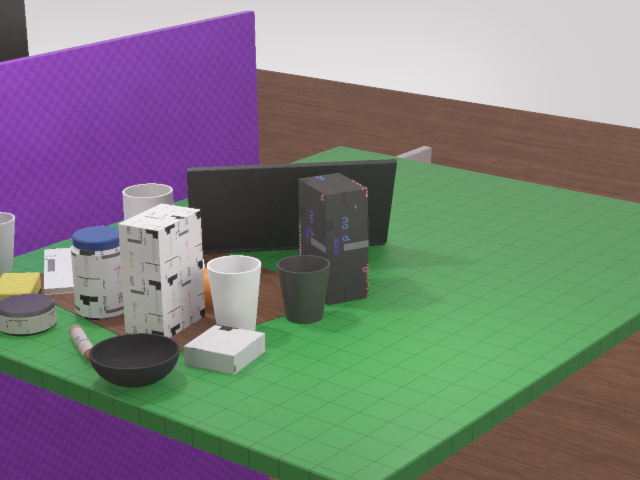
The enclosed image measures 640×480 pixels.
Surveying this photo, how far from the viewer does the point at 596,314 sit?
200.6cm

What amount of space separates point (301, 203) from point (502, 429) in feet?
5.554

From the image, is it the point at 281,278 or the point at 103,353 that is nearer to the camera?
the point at 103,353

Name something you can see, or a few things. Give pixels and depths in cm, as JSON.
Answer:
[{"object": "bowl", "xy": [134, 356], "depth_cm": 185.5}, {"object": "jar", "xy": [97, 273], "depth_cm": 198.2}]

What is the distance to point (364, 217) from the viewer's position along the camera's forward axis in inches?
80.13

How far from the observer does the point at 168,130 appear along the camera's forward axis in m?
2.844

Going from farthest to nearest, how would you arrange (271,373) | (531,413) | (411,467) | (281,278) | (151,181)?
1. (531,413)
2. (151,181)
3. (281,278)
4. (271,373)
5. (411,467)

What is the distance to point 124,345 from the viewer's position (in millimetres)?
1856

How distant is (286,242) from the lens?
2276 millimetres

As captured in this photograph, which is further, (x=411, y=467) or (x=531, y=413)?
(x=531, y=413)

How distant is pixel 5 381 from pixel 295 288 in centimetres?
89.4

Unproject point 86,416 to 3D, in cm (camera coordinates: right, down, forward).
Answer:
(-47.2, 35.7, 281.8)

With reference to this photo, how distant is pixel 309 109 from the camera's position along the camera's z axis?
6975mm

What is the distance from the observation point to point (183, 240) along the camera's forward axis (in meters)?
1.939

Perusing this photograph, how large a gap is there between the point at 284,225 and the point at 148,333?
44.3 centimetres

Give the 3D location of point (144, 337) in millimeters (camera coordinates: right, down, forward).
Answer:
(-234, 130, 1858)

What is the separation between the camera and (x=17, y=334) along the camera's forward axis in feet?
6.422

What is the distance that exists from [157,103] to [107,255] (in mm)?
879
